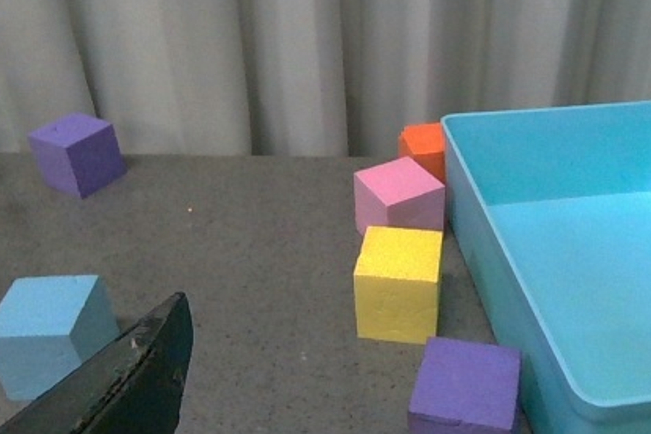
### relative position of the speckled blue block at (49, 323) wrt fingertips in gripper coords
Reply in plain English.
Estimate: 0.224 m to the left, 0.215 m down and 0.219 m forward.

